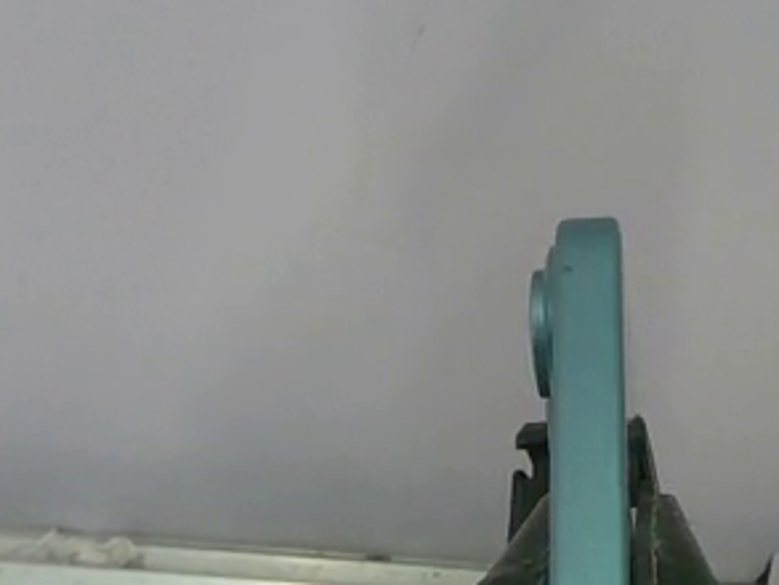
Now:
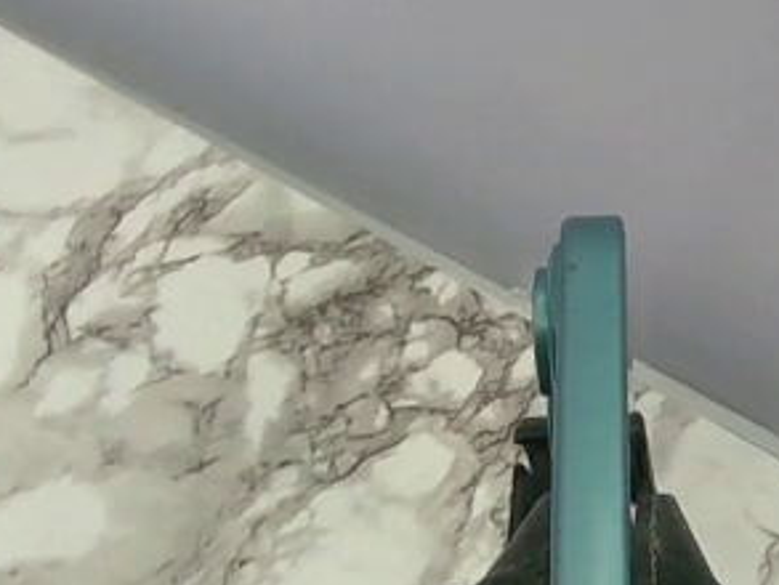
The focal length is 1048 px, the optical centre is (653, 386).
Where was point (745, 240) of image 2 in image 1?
[265, 420]
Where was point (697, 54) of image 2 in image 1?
[43, 268]
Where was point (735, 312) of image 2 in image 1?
[309, 482]
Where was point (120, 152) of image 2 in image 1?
out of view
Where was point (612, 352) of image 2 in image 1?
moved
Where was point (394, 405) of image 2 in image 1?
out of view
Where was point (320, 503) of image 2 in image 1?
out of view
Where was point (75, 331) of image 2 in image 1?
out of view
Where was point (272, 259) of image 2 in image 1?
out of view
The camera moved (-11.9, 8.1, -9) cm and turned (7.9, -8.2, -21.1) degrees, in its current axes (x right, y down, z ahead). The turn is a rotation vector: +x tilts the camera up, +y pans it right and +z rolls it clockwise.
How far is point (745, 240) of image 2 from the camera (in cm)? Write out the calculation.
In image 1: (265, 420)
Lens distortion: small
Corrected for the turn = (265, 420) rotated by (-7.9, 8.2, 21.1) degrees = (411, 448)
Disparity in x = 411 − 745 = -334 px
Pixels from centre = 411 − 653 = -242 px
Depth = (focal length × move right − pixels from centre × move ahead) ÷ disparity = (1048 × (-11.9) − (-242) × (-9)) ÷ (-334) = (-12471.2 − 2178) ÷ (-334) = -14649.2 ÷ (-334) = 43.9 cm
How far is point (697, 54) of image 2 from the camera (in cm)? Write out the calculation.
In image 1: (43, 268)
Lens distortion: small
Corrected for the turn = (43, 268) rotated by (-7.9, 8.2, 21.1) degrees = (285, 245)
Disparity in x = 285 − 697 = -412 px
Pixels from centre = 285 − 653 = -368 px
Depth = (focal length × move right − pixels from centre × move ahead) ÷ disparity = (1048 × (-11.9) − (-368) × (-9)) ÷ (-412) = (-12471.2 − 3312) ÷ (-412) = -15783.2 ÷ (-412) = 38.3 cm
